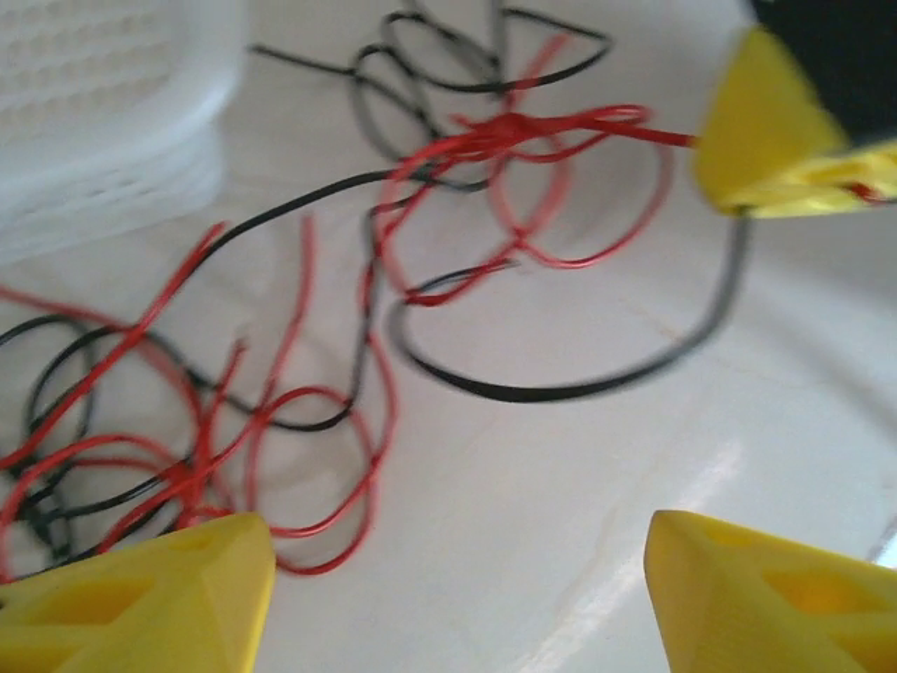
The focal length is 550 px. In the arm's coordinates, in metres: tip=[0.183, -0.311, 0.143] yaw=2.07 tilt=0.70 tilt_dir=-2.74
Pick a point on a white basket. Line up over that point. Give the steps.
White basket: pixel (117, 87)
Where the gripper would land: (433, 503)
Error right in the image: about -0.136 m
Error up in the image: about 0.176 m
Image right, in the arm's axes = (cos(yaw), sin(yaw)) = (cos(2.07), sin(2.07)) = (-0.479, 0.878)
Image up, in the arm's axes = (-sin(yaw), cos(yaw)) = (-0.878, -0.479)
Move = error right * image right + error up * image up = -0.136 * (-0.479, 0.878) + 0.176 * (-0.878, -0.479) = (-0.089, -0.204) m
New position = tip + move = (0.183, -0.311) + (-0.089, -0.204) = (0.094, -0.515) m
Distance to move = sqrt((-0.089)^2 + (-0.204)^2) = 0.223 m
Already lined up (within 0.02 m)? 0.223 >= 0.02, so no
